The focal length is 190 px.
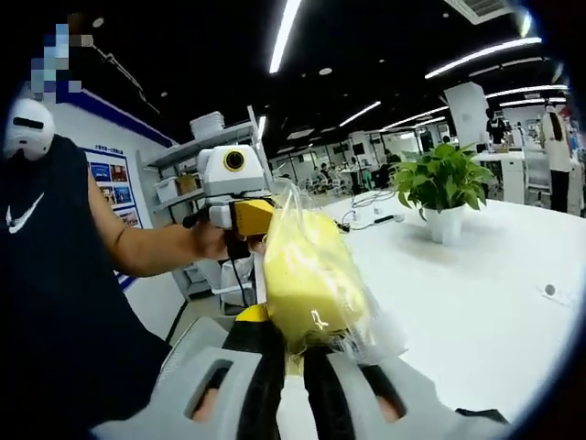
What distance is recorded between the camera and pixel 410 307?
1.130 ft

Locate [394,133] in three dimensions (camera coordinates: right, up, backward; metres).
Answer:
(2.995, 2.498, -4.873)

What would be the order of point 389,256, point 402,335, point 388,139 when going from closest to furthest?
point 402,335
point 389,256
point 388,139

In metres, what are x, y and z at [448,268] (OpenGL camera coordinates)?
(0.429, -0.145, -0.399)

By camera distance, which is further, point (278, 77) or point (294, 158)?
point (294, 158)

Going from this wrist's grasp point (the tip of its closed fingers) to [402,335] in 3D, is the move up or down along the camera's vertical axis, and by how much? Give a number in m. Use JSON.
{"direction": "down", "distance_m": 0.180}

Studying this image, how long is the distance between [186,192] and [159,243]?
196.9cm

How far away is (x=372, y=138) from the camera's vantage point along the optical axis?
511.1 centimetres

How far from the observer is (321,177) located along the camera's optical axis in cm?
556.8

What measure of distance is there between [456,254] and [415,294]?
0.735 ft

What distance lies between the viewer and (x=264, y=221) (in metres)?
0.136

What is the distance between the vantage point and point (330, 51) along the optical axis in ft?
6.731

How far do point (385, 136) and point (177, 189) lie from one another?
18.306 ft

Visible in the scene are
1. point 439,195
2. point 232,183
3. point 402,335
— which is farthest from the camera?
point 439,195

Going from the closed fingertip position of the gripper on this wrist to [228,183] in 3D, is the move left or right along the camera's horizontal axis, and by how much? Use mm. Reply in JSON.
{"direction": "left", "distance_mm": 90}

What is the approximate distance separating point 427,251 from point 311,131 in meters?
5.618

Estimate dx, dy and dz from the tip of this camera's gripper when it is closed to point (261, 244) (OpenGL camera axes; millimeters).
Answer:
(-52, 22, -102)

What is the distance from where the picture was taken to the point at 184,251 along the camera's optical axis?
0.908 ft

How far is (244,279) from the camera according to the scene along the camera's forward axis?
1087mm

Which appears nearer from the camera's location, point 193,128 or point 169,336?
point 169,336

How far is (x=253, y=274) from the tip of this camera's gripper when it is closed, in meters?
1.052

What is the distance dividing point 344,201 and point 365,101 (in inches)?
163.44

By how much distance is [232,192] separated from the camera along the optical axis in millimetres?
219

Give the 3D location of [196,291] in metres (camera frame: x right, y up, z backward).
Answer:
(-1.233, -0.949, -2.067)

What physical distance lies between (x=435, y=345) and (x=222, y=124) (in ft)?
8.589

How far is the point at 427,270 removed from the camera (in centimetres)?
43.7
